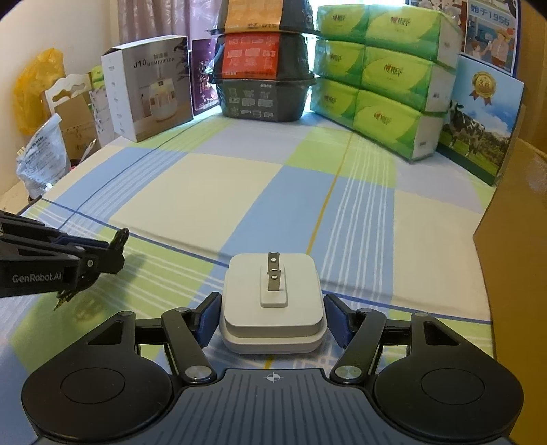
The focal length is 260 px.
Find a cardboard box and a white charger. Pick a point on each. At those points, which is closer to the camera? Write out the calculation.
Cardboard box: pixel (147, 74), depth ≈ 33.6 cm
White charger: pixel (272, 295), depth ≈ 12.6 cm
Compare the depths: 12.6 < 33.6
Answer: white charger
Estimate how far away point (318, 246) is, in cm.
22.2
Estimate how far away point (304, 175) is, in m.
0.31
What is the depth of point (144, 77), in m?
0.34
